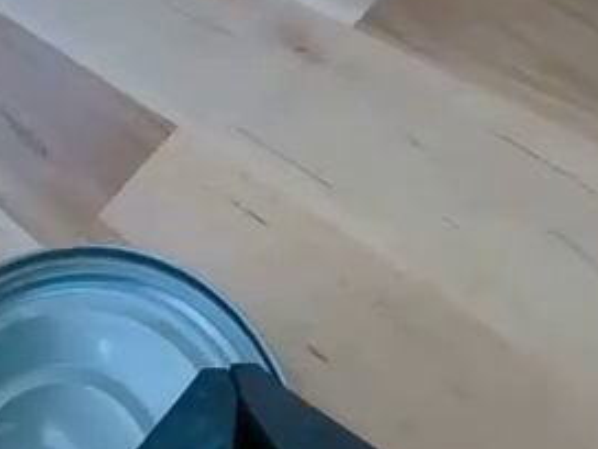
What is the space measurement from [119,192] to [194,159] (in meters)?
0.018

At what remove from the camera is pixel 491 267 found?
0.452 feet

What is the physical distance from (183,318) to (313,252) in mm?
29

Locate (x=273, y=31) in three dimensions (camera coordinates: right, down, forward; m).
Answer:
(-0.007, -0.044, 0.168)

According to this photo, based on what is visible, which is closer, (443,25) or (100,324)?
(100,324)

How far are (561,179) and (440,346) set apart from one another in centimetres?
3.9

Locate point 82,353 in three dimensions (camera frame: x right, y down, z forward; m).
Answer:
(-0.042, 0.025, 0.133)

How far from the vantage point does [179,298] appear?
0.441 ft

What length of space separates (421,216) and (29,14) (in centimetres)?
11.5

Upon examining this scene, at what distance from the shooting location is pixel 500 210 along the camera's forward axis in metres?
0.142

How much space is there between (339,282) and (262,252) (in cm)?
1.7

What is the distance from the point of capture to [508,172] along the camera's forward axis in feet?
0.477

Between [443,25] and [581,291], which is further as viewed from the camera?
[443,25]

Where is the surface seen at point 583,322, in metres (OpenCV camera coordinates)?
(0.048, 0.017, 0.132)

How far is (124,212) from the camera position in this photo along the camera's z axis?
0.504ft

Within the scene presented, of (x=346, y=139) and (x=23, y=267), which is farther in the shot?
(x=346, y=139)

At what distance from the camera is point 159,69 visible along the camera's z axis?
0.554 ft

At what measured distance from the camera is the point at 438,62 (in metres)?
0.158

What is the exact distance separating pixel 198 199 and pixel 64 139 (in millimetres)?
39

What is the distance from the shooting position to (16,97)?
0.172 m

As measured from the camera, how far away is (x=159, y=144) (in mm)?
160
